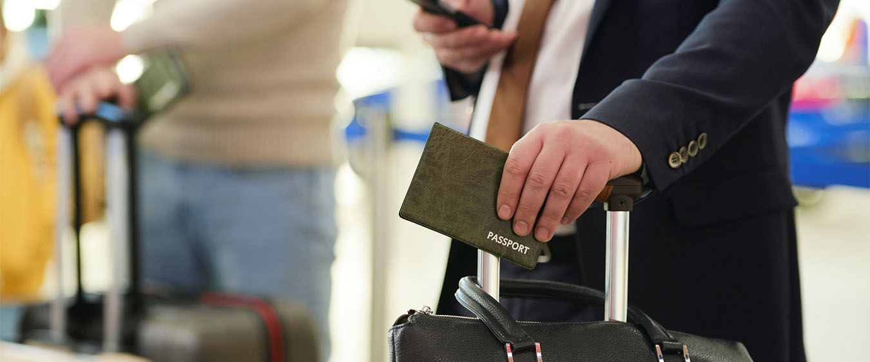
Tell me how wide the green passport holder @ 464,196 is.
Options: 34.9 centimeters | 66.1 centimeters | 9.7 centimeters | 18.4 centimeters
9.7 centimeters
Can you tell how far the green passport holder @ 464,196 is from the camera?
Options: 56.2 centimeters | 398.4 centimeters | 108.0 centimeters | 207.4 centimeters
108.0 centimeters
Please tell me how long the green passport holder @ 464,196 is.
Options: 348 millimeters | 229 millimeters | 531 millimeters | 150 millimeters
150 millimeters
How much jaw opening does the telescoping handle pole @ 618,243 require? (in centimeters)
1.9 centimeters.
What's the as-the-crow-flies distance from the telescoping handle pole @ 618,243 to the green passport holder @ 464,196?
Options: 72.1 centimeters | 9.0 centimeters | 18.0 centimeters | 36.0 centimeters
18.0 centimeters
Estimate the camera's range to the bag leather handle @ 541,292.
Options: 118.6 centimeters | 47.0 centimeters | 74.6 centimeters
118.6 centimeters
